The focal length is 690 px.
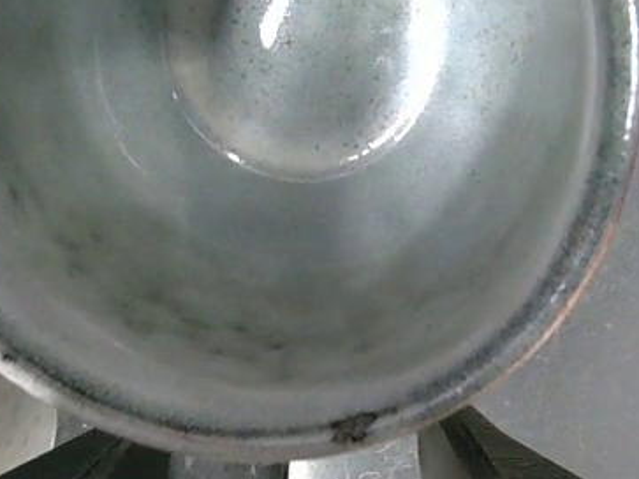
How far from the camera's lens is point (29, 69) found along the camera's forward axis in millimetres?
103

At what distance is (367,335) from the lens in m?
0.10

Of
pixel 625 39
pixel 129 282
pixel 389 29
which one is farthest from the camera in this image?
pixel 389 29

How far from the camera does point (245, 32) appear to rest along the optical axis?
0.462 ft

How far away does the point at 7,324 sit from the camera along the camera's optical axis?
0.260ft

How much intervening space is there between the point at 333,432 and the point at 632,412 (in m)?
0.13

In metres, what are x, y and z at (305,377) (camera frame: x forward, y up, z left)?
(0.092, -0.019, 0.002)

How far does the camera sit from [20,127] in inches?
3.91

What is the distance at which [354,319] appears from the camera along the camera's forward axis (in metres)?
0.11

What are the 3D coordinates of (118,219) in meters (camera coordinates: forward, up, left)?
(0.114, 0.003, 0.033)

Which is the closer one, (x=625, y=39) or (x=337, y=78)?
(x=625, y=39)

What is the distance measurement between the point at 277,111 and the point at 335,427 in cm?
8.3

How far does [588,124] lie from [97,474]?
0.241 ft

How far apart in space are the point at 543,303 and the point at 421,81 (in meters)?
0.08

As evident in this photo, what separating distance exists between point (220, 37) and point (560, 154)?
8.5 centimetres

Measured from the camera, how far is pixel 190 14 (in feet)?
0.45

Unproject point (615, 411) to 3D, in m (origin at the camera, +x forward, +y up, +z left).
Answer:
(0.174, -0.045, -0.078)

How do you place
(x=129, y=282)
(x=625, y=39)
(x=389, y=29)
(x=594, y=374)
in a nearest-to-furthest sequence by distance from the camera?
(x=625, y=39) < (x=129, y=282) < (x=389, y=29) < (x=594, y=374)

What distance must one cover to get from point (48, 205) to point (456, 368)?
63mm

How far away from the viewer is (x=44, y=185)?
0.10 metres

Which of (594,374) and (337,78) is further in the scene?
(594,374)

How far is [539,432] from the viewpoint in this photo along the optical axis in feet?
0.59
